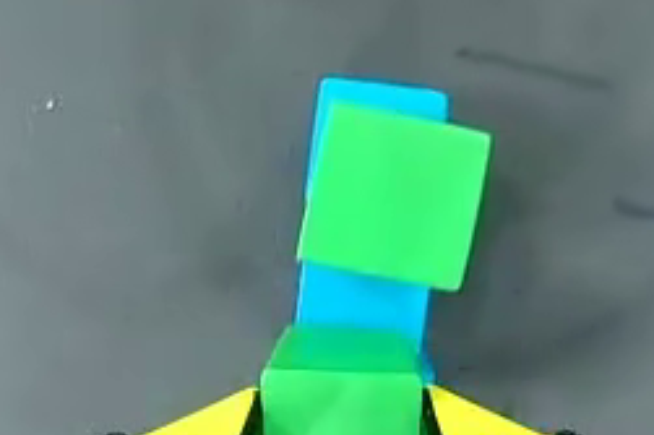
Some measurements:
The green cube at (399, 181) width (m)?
Probably around 0.029 m.
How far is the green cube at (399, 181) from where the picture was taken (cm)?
About 9.6 cm.
